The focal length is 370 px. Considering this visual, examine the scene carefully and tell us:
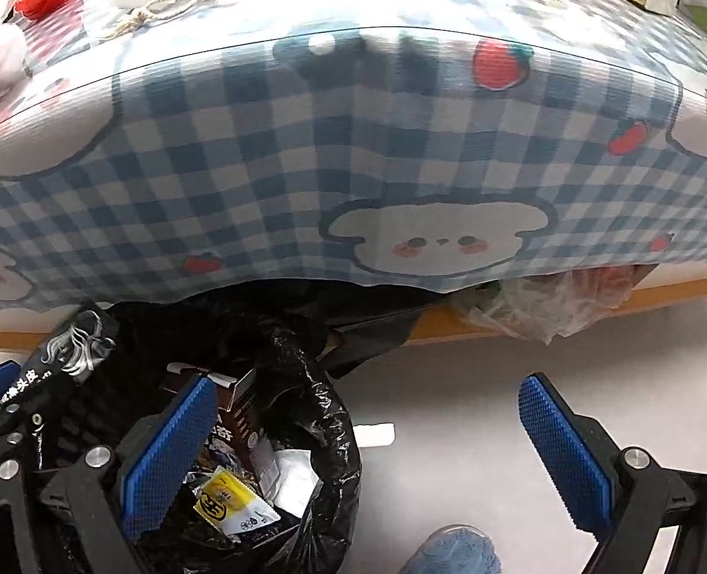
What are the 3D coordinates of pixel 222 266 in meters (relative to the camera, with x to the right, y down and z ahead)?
(-0.078, -0.012, 0.214)

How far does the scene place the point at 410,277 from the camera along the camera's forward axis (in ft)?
0.771

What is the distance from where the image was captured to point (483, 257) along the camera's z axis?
0.692ft

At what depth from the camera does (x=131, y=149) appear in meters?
0.123

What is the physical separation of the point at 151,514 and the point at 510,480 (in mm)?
503

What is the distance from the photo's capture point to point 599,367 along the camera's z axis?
504 millimetres

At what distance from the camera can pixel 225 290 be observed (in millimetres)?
281

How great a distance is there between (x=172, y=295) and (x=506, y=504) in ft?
1.569

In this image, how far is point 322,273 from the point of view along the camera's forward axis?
0.240m

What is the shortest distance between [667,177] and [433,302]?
22.4cm

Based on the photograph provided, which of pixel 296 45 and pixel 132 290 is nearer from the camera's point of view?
pixel 296 45

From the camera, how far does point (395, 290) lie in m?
0.329

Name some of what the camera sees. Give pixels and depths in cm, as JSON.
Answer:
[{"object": "bin", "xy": [339, 463], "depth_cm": 22.2}]

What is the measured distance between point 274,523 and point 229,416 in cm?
17.1

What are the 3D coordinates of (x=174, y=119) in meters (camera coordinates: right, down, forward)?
(-0.066, -0.060, 0.115)

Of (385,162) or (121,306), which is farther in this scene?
(121,306)

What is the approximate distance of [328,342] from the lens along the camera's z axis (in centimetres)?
35.3

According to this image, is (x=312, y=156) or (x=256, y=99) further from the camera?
(x=312, y=156)
